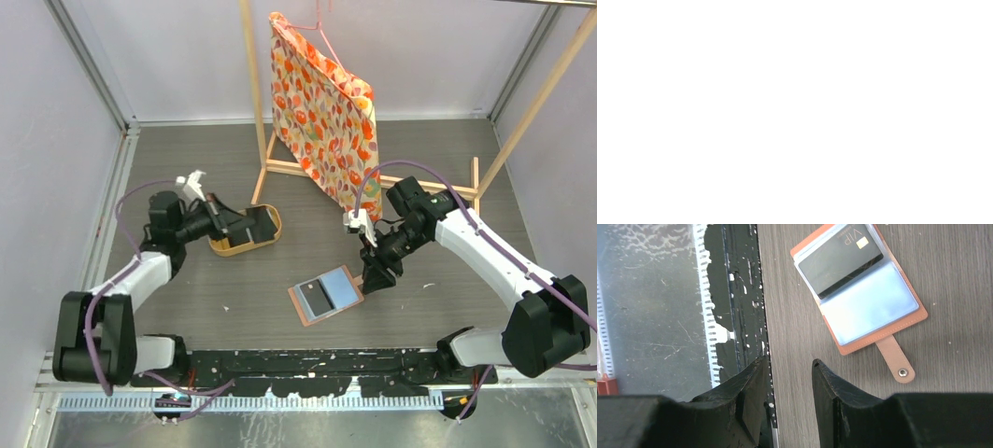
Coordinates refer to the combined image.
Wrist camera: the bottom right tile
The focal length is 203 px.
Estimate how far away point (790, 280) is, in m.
0.28
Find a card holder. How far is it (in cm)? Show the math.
Position in the image: (873, 310)
Edges: (827, 326), (907, 279)
Apparent span = √((907 − 827)² + (326 − 279)²) = 93 px
Real span ≈ 10.3 cm
Distance = focal length × real span / apparent span = 203 × 10.3 / 93 = 22.5 cm
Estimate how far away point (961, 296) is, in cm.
20.7
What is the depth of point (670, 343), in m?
0.40
